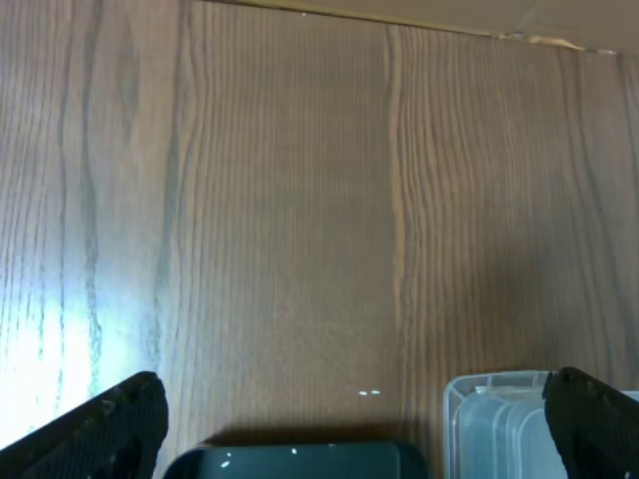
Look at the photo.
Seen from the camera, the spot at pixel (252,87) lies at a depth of 39 centimetres.
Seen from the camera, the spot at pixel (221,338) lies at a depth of 35 centimetres.
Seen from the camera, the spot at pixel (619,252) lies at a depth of 42 centimetres.
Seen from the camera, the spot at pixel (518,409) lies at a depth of 30 centimetres.
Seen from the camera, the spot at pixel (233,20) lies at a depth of 40 centimetres.
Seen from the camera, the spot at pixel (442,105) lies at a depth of 42 centimetres.
